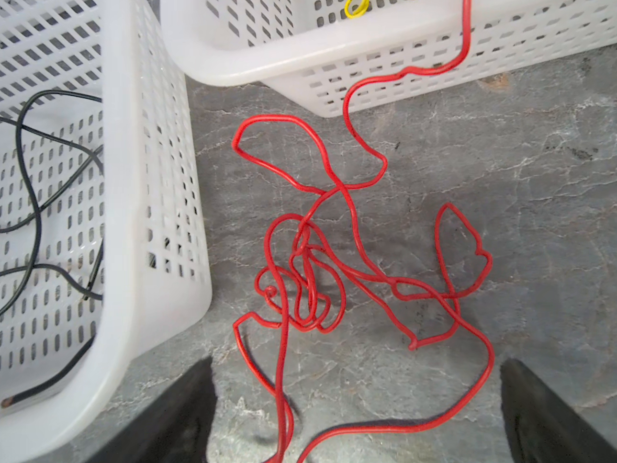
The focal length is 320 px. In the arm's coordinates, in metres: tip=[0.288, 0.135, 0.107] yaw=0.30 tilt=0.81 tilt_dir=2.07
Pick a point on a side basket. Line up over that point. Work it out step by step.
Side basket: pixel (21, 10)
Spot straight below the gripper: (389, 345)
Gap right in the picture ≈ -0.230 m
Gap up in the picture ≈ 0.198 m
Picture right, in the arm's axes = (cos(yaw), sin(yaw)) = (cos(0.30), sin(0.30)) = (0.955, 0.296)
Picture up, in the arm's axes = (-sin(yaw), cos(yaw)) = (-0.296, 0.955)
Move = gap right × picture right + gap up × picture up = -0.230 × (0.955, 0.296) + 0.198 × (-0.296, 0.955) = (-0.278, 0.121) m
Goal = tip + move = (0.288, 0.135) + (-0.278, 0.121) = (0.010, 0.256) m
Length of the move = √((-0.278)² + 0.121²) = 0.303 m
Lined up already (within 0.02 m)? 0.303 ≥ 0.02, so no
